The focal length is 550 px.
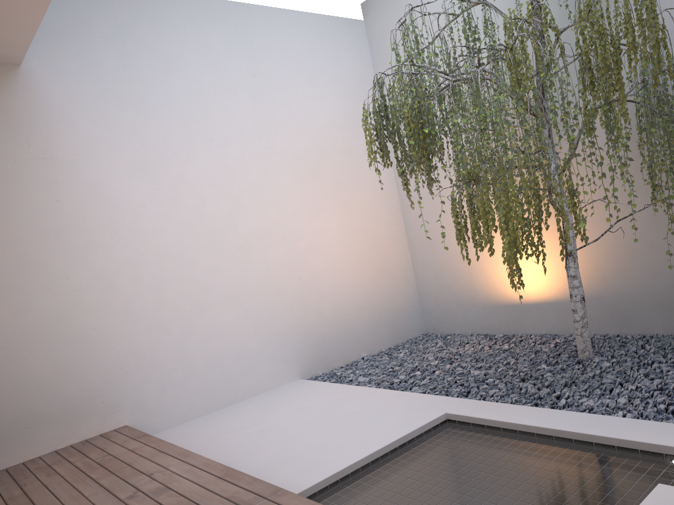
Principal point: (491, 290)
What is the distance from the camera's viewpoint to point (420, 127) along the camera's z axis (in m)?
3.12

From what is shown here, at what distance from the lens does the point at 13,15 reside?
2.92m

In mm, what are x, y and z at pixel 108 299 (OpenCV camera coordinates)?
(-2660, 67, 3836)

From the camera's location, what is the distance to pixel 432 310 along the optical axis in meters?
5.76

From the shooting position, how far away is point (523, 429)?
287cm

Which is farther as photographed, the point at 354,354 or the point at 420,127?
the point at 354,354

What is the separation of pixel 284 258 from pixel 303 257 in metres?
0.17

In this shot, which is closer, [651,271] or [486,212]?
[486,212]

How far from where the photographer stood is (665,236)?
3.92 metres

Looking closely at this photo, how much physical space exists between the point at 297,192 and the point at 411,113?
7.23 ft

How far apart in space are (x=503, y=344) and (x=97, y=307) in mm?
3012

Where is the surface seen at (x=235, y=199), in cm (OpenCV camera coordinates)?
(-210, -73, 449)

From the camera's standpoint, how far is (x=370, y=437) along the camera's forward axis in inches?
122

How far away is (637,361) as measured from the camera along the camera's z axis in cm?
359

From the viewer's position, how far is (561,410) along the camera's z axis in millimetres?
2942

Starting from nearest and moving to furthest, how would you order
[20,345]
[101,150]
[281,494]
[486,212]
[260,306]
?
[281,494] < [486,212] < [20,345] < [101,150] < [260,306]

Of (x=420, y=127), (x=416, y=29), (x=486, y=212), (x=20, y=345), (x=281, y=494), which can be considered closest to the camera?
(x=281, y=494)

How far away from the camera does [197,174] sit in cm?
429

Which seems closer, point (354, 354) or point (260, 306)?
point (260, 306)

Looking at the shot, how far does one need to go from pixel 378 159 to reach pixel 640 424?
4006mm

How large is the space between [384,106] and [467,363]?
205 centimetres

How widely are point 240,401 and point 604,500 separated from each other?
3.42 meters

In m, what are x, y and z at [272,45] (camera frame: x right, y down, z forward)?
(-1.94, -2.11, 4.77)
